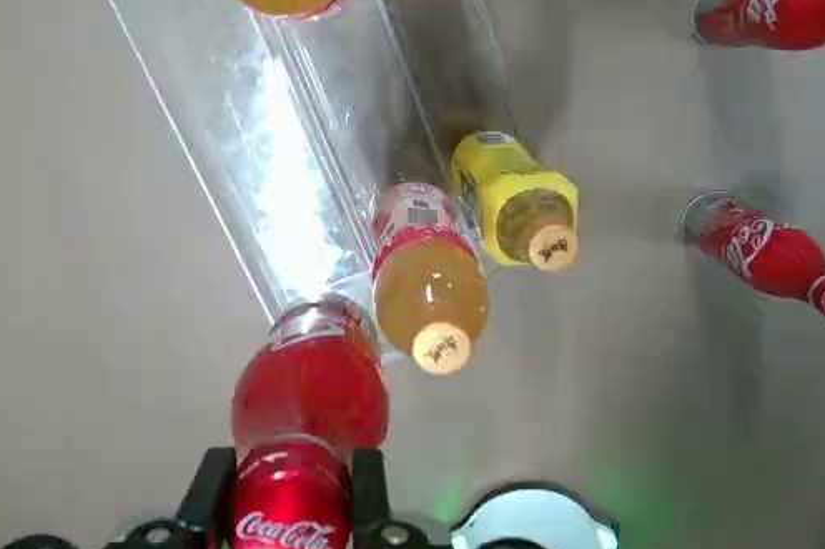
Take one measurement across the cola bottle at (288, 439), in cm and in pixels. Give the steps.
Actual size ≈ 4.1 cm
Endpoints: (236, 438), (380, 442)
Apparent size = √((380 − 236)² + (442 − 438)²) = 144 px
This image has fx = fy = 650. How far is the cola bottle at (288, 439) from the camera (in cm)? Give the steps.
Distance = focal length × actual size / apparent size = 650 × 4.1 / 144 = 18.5 cm
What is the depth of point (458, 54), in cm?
53.9
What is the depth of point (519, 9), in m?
0.523
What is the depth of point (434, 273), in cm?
35.1
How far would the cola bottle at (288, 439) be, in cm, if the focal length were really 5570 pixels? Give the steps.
Distance = focal length × actual size / apparent size = 5570 × 4.1 / 144 = 158.6 cm
